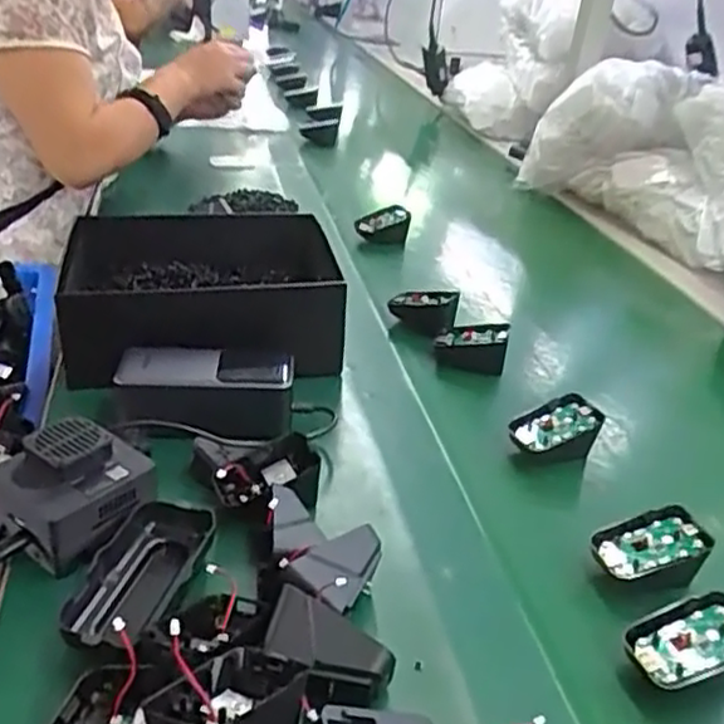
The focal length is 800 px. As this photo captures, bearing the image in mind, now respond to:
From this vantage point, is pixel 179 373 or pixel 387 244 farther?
pixel 387 244

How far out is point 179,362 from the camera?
58.7 cm

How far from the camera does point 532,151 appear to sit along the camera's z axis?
4.384 feet

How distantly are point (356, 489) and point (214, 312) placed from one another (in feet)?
0.675

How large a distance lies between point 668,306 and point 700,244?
0.304 feet

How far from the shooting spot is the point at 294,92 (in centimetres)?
184.7

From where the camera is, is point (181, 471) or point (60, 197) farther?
point (60, 197)

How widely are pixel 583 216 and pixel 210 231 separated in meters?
0.762

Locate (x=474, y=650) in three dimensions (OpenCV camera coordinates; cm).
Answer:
(7.2, 18.4, 51.2)

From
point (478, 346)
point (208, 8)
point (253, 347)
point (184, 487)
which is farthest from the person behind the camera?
point (208, 8)

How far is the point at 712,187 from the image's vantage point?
1105 millimetres

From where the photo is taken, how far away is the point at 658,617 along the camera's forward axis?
1.486 feet

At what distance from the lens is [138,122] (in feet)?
3.404

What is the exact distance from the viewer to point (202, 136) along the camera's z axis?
144.7cm

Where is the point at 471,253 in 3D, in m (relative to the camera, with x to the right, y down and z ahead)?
(0.151, -0.149, 1.093)

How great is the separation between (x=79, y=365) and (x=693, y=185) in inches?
35.96

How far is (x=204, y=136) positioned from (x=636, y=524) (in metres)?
1.153

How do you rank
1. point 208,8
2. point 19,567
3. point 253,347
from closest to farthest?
point 19,567, point 253,347, point 208,8

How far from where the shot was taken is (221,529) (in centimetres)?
50.4

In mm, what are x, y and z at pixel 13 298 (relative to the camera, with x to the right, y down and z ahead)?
(-379, -69, 861)

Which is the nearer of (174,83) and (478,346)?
(478,346)

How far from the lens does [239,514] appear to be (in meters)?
0.509

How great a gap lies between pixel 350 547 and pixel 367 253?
606 mm
